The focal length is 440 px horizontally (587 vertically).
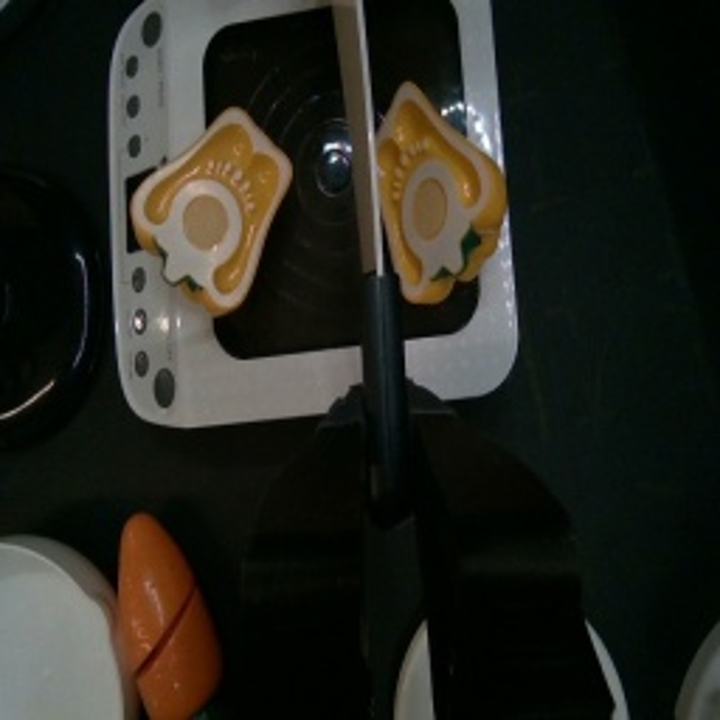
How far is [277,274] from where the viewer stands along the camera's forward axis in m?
0.191

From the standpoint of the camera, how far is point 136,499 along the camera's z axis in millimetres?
210

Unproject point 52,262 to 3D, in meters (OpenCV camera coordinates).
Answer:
(-0.146, -0.033, 0.206)

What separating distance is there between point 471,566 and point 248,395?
0.433 feet

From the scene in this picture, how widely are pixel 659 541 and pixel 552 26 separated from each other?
0.603 feet

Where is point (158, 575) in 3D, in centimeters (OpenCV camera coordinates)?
(-8.7, 6.9, 18.7)

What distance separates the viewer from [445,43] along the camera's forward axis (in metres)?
0.191

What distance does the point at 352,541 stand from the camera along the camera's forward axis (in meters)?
0.073

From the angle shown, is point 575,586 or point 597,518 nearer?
point 575,586

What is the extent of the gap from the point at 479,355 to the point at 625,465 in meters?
0.081

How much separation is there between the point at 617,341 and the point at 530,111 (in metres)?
0.090

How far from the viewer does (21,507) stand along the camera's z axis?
214 mm

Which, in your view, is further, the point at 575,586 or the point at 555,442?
the point at 555,442

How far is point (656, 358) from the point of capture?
0.654ft

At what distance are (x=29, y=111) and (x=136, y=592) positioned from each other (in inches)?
7.51

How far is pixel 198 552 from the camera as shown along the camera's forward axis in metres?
0.207

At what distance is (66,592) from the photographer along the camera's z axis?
0.200m

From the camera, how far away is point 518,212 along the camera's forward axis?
0.670 feet

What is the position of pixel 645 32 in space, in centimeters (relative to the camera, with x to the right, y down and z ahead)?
(13.3, -11.5, 20.6)

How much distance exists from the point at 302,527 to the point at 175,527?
0.159m

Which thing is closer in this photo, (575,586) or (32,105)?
(575,586)
